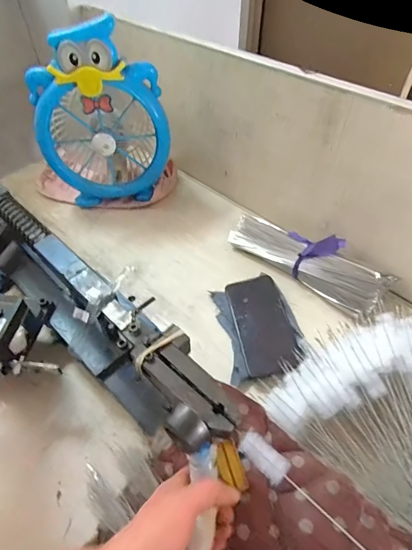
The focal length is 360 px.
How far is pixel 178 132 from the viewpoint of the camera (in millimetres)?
741

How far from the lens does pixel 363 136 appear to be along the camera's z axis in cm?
47.4

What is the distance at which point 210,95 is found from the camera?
2.034 ft

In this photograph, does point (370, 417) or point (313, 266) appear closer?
point (370, 417)

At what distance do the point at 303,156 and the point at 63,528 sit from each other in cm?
57.9

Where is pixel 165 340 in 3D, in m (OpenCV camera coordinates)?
(-0.039, 0.063, 0.345)

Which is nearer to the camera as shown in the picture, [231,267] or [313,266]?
[313,266]

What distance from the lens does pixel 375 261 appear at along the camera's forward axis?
22.17 inches

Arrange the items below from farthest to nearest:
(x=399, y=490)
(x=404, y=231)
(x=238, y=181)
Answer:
(x=238, y=181)
(x=404, y=231)
(x=399, y=490)

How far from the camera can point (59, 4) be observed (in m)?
0.851

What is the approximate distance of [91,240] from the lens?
660 mm

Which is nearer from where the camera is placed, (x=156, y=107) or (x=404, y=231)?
(x=404, y=231)

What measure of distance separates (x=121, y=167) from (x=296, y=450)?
646 millimetres

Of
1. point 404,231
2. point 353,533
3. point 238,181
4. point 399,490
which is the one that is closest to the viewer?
point 353,533

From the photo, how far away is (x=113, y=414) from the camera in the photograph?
0.470 metres

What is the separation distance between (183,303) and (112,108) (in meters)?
0.356

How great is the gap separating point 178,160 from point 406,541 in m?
0.702

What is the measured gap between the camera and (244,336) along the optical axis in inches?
20.58

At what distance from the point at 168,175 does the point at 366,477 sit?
61.2 cm

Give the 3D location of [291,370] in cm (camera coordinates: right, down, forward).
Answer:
(10.1, 11.4, 42.5)

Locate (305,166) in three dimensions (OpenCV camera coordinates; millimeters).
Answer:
(158, -171, 565)

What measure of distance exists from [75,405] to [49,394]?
0.041m

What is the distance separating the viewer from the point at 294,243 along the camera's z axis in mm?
580
